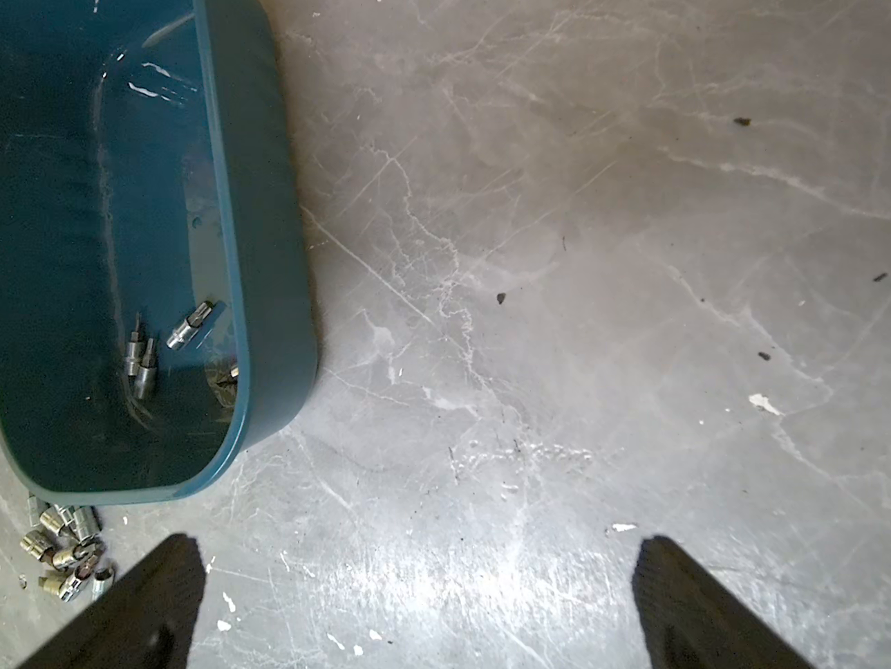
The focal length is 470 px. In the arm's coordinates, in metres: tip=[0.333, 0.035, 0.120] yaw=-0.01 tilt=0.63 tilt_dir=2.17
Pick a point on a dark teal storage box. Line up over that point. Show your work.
Dark teal storage box: pixel (135, 200)
Going straight down, the gripper lands at: (511, 428)
Gap right in the image ≈ -0.227 m
Gap up in the image ≈ 0.108 m
Image right, in the arm's axes = (cos(yaw), sin(yaw)) = (cos(-0.01), sin(-0.01)) = (1.000, -0.010)
Image up, in the arm's axes = (-sin(yaw), cos(yaw)) = (0.010, 1.000)
Move = gap right · image right + gap up · image up = -0.227 · (1.000, -0.010) + 0.108 · (0.010, 1.000) = (-0.226, 0.110) m
New position = tip + move = (0.333, 0.035) + (-0.226, 0.110) = (0.107, 0.145) m
Length of the move = √((-0.226)² + 0.110²) = 0.251 m
Lined up to begin with (within 0.02 m)? 0.251 ≥ 0.02, so no
